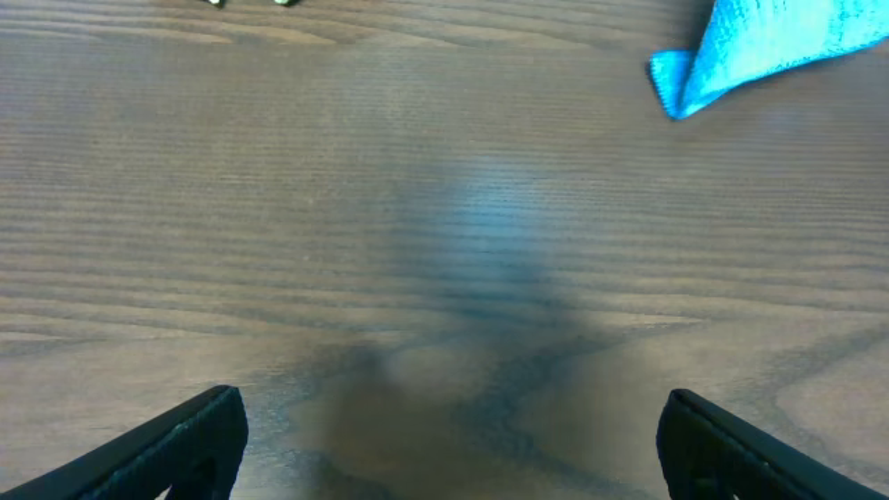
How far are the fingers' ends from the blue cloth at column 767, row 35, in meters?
0.309 m
